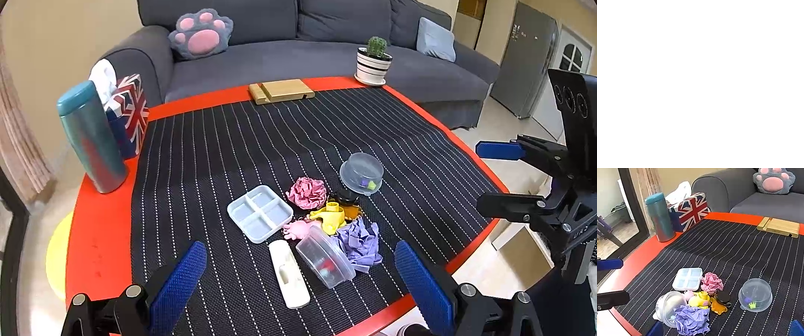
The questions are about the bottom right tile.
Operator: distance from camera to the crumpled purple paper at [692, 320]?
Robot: 208 millimeters
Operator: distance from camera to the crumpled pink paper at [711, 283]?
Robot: 269 millimeters
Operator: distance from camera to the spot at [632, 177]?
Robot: 1341 millimeters
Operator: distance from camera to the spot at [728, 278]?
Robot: 301 millimeters
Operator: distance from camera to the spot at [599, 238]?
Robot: 2360 millimeters
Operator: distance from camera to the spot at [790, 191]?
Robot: 885 millimeters
